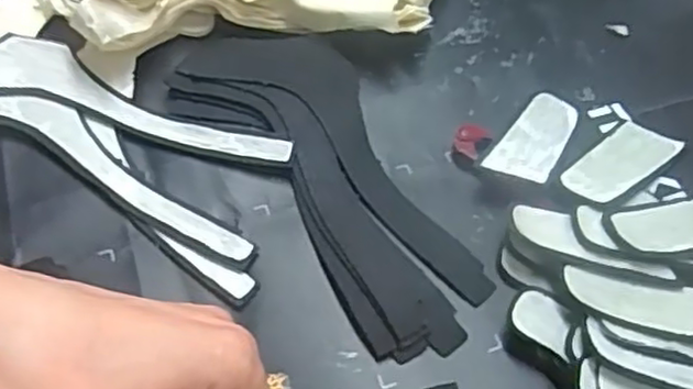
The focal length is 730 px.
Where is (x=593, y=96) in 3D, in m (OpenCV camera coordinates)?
(0.127, -0.051, 0.376)

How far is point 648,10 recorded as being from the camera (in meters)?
0.409

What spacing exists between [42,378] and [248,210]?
14.6cm

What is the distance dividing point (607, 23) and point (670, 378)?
207 millimetres

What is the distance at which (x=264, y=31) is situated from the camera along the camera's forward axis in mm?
394

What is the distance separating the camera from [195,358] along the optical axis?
0.228 metres

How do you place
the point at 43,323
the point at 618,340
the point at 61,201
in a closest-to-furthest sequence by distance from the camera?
the point at 43,323 → the point at 618,340 → the point at 61,201

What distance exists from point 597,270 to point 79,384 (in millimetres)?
206

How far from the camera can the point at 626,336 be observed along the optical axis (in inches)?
11.25

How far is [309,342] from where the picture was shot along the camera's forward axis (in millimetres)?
301

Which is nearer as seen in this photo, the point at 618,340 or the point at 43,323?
the point at 43,323

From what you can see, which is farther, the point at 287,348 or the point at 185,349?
the point at 287,348

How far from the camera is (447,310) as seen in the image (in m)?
0.304

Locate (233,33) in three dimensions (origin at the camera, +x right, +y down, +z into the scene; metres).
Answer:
(-0.061, -0.087, 0.394)

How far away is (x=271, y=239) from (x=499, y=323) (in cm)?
10.7

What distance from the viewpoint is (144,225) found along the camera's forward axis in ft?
1.089

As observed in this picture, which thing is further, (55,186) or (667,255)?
(55,186)

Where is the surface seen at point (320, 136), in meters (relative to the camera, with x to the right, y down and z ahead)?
(-0.012, -0.028, 0.354)

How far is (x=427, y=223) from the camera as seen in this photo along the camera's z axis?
0.333m

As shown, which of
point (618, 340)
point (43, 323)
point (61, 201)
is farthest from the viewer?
point (61, 201)

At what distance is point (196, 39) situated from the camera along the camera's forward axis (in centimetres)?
39.6

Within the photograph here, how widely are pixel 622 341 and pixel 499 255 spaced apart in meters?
0.062

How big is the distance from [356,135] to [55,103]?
0.493ft
